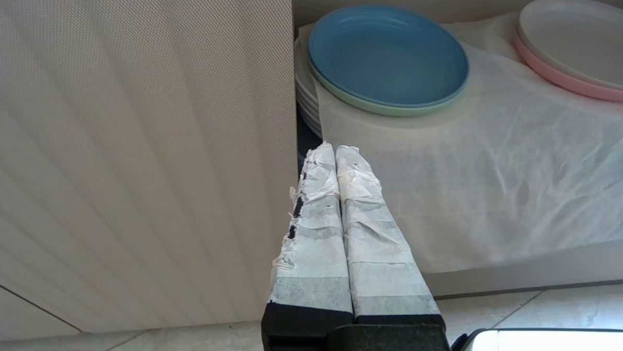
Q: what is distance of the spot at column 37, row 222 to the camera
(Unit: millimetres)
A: 341
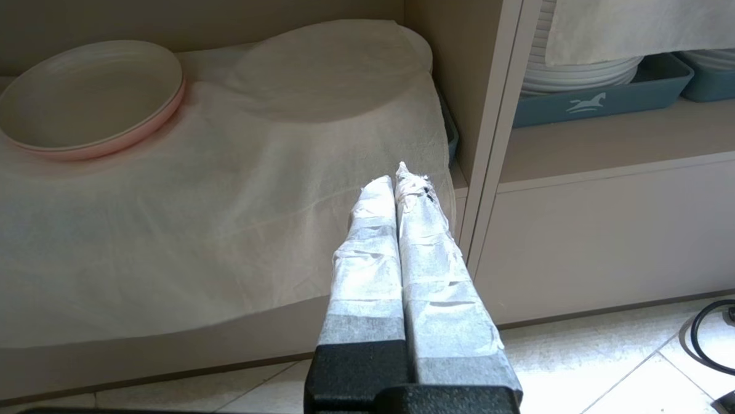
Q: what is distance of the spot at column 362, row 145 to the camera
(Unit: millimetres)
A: 380
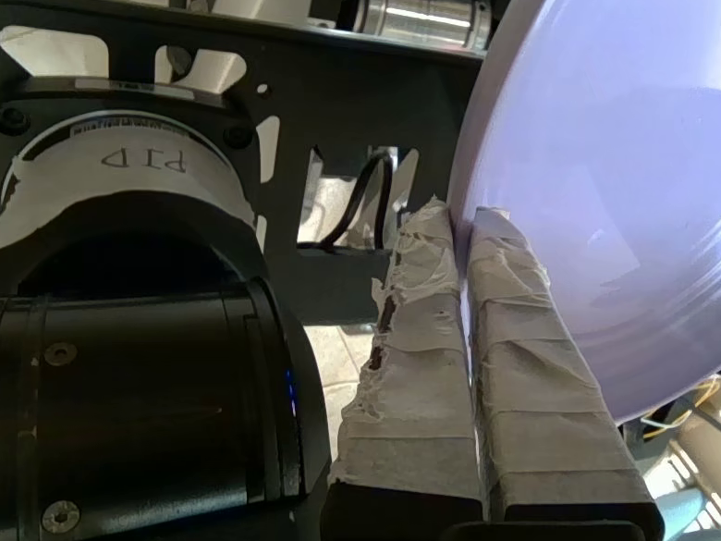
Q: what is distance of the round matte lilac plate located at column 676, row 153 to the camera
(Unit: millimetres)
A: 181
